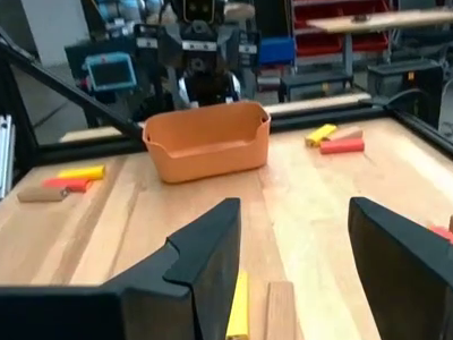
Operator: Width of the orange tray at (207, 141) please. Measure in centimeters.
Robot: 18.4 cm
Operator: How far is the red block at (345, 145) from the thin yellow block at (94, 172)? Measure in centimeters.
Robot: 43.0 cm
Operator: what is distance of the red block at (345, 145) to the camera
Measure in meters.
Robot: 0.626 m
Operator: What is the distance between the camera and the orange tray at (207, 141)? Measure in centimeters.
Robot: 68.4 cm
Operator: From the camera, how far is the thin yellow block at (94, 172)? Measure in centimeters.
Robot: 61.9 cm
